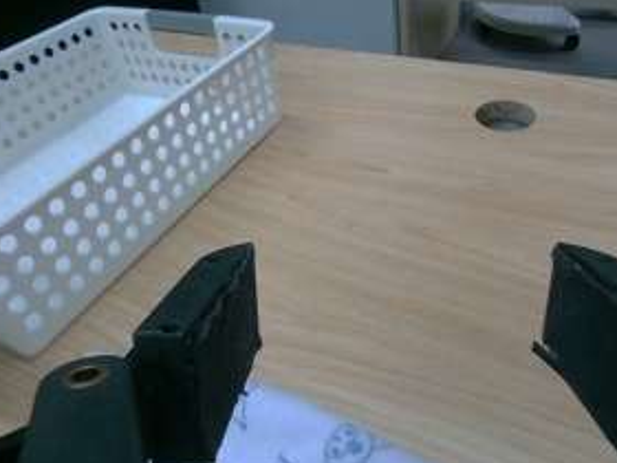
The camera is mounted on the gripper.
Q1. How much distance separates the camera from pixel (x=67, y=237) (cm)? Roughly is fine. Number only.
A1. 28

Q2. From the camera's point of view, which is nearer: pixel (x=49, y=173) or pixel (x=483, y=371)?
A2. pixel (x=483, y=371)

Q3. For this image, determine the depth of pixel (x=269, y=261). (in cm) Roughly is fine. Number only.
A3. 31

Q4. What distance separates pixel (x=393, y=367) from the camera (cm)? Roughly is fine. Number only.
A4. 24

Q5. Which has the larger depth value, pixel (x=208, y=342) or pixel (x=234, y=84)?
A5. pixel (x=234, y=84)

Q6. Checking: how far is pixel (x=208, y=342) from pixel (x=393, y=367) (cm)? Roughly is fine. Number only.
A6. 18

